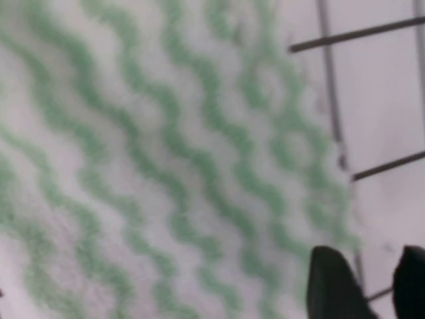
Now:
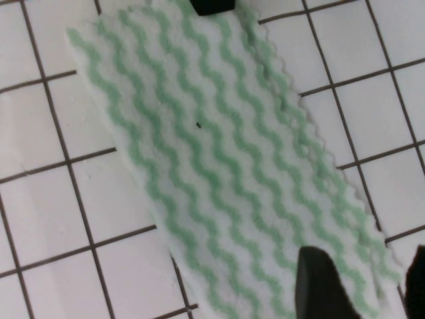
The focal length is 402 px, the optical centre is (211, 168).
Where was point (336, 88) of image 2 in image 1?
out of view
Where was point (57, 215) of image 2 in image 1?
out of view
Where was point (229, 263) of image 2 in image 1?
[78, 218]
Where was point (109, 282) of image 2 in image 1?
out of view
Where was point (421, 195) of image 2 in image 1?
[407, 115]
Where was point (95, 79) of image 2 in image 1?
out of view
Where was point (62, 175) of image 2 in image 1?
out of view
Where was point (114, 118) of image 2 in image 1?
out of view
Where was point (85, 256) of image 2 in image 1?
out of view
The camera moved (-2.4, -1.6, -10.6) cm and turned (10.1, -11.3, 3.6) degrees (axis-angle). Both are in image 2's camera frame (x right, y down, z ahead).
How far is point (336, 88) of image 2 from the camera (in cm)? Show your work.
Match in image 1: out of view, so can't triangulate
Depth by eye ≈ 24.5 cm
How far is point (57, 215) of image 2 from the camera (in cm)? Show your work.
Match in image 1: out of view, so can't triangulate
Depth by eye ≈ 21.8 cm
